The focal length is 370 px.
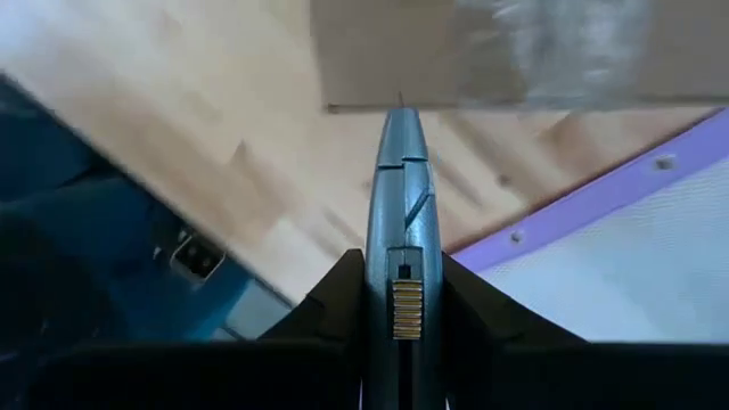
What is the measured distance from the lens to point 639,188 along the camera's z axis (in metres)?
0.255

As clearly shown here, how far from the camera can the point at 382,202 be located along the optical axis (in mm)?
86

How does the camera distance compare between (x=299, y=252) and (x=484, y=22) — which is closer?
(x=484, y=22)

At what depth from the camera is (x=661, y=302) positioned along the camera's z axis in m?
0.297

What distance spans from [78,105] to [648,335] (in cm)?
57.3

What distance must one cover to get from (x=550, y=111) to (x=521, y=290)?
0.549 feet

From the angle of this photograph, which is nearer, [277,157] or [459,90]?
[459,90]

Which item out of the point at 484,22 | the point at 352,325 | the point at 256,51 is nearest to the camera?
the point at 352,325

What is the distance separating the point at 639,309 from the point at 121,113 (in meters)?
0.499

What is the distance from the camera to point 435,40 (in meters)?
0.242

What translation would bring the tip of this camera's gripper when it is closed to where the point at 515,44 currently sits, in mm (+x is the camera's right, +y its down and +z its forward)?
(84, -118, 120)

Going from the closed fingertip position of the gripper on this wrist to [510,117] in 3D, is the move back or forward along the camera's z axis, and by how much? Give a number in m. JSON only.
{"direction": "forward", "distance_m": 0.145}

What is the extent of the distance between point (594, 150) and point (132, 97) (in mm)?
386

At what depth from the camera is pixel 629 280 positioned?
0.296m

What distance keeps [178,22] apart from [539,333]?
32.7 centimetres

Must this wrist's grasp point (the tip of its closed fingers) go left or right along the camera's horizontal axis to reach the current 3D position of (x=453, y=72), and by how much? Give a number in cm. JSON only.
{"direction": "right", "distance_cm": 5.1}

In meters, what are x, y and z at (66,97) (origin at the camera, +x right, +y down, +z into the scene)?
(-0.292, -0.106, 0.360)

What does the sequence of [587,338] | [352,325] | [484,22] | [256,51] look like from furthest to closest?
[587,338]
[256,51]
[484,22]
[352,325]

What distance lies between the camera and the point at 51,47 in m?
0.332

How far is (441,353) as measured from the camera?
80 mm

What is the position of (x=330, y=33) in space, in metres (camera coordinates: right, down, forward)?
(-0.023, -0.120, 0.258)

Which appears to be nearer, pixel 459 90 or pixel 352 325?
pixel 352 325

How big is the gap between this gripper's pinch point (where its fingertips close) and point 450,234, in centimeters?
22.3

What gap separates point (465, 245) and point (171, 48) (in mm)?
297

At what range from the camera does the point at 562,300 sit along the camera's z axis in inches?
12.80

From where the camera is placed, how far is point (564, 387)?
0.042 metres

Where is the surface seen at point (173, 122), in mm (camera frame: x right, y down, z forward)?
(-176, -76, 341)
